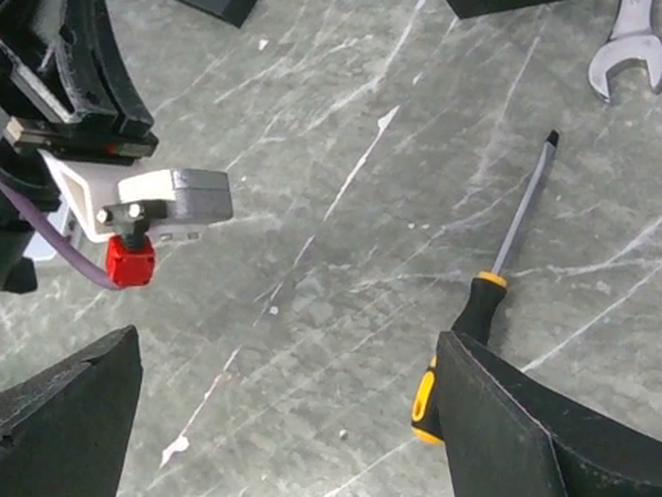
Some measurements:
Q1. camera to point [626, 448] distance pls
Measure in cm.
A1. I'd estimate 7.7 centimetres.

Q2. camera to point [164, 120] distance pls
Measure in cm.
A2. I'd estimate 65.7 centimetres.

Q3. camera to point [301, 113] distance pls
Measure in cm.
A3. I'd estimate 54.9 centimetres.

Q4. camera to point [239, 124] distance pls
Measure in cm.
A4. I'd estimate 58.9 centimetres.

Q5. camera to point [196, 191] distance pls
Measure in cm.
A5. I'd estimate 29.4 centimetres.

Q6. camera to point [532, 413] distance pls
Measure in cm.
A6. I'd estimate 9.1 centimetres.

